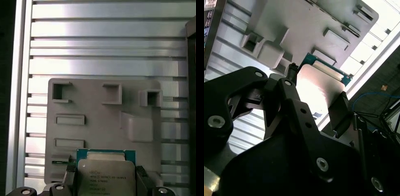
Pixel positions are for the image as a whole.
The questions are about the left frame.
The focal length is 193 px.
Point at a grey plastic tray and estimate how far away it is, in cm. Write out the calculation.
Location: (104, 124)
Edges: (46, 130), (160, 133)
Apparent size = √((160 − 46)² + (133 − 130)²) = 114 px
True size ≈ 21.9 cm
Depth = focal length × true size ÷ apparent size = 193 × 21.9 ÷ 114 = 37.1 cm
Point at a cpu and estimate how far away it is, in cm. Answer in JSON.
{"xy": [105, 176], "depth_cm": 14.6}
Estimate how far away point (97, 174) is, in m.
0.147
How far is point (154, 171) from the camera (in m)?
0.362
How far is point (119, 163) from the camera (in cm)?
14.8
